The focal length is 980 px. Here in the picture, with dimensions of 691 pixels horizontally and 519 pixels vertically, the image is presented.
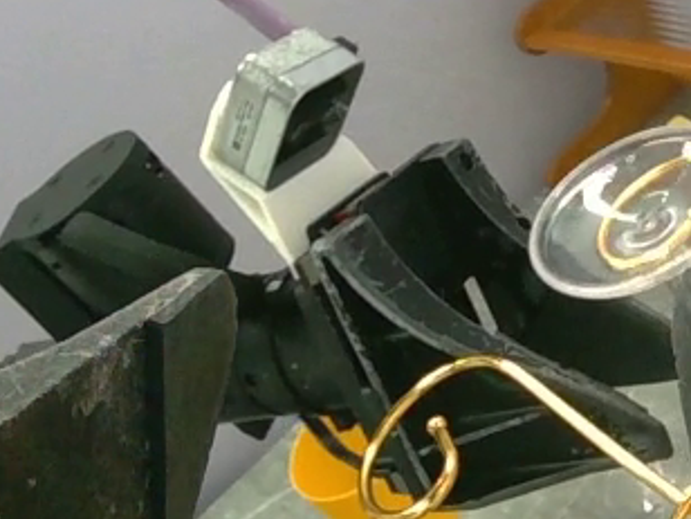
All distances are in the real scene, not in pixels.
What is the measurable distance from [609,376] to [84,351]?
259 mm

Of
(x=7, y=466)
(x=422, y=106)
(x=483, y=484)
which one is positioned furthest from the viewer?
(x=422, y=106)

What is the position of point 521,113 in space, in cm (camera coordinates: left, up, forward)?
(-16.7, 13.8, 89.9)

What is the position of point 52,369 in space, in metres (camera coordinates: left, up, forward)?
(0.030, -0.011, 0.107)

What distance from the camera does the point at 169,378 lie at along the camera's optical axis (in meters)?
0.13

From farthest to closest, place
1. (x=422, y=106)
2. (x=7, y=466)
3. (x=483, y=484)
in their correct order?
1. (x=422, y=106)
2. (x=483, y=484)
3. (x=7, y=466)

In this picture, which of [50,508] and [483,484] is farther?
[483,484]

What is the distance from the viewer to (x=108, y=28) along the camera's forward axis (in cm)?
72.6

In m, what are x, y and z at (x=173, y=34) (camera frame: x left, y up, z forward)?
(0.127, 0.170, 0.747)

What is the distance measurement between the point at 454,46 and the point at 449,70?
0.02 metres

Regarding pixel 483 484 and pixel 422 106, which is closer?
pixel 483 484

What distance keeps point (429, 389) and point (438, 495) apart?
0.113 ft

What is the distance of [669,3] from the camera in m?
0.75

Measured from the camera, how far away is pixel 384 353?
31.3cm

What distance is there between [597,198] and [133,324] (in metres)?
0.20

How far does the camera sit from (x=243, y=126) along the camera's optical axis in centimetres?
31.8

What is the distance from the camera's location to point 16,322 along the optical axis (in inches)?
29.77

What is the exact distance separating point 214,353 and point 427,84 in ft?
2.39

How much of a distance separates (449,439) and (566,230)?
0.08m

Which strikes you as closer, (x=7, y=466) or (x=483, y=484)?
(x=7, y=466)

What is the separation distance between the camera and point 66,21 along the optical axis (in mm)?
713

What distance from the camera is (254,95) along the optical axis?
0.31 metres

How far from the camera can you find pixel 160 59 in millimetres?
748
